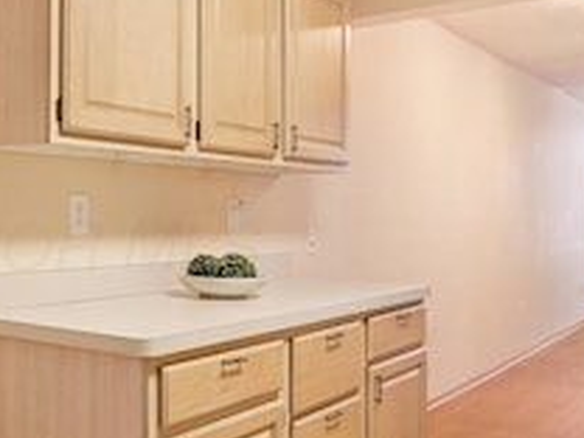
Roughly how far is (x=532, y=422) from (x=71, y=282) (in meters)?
3.45

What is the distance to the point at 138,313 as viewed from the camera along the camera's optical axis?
6.64 ft

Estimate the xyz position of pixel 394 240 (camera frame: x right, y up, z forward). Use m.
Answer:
(0.52, -0.12, 4.68)

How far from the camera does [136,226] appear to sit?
255 cm

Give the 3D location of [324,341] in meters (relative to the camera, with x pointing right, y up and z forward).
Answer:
(0.07, -0.36, 2.36)

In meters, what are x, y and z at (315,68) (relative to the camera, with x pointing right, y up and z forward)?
(0.06, 0.57, 3.08)

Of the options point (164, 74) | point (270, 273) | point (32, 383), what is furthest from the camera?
point (270, 273)

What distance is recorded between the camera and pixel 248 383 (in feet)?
6.46

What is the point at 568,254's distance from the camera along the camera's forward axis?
29.6ft

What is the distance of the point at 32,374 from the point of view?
1.80 meters

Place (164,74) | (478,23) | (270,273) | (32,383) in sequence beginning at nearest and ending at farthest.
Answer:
(32,383)
(164,74)
(270,273)
(478,23)

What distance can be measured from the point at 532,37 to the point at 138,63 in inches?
176

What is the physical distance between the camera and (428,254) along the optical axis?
5175 millimetres

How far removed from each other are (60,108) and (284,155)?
3.80 feet

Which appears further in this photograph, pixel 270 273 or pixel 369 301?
pixel 270 273

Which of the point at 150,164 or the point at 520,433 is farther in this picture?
the point at 520,433

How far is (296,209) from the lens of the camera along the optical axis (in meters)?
3.64

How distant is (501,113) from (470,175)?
92cm

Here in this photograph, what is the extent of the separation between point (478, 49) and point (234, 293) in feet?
13.9

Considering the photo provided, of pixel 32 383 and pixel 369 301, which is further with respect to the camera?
pixel 369 301

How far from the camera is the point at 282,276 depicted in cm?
346

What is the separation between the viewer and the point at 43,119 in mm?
1801

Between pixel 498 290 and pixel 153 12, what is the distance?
4953mm
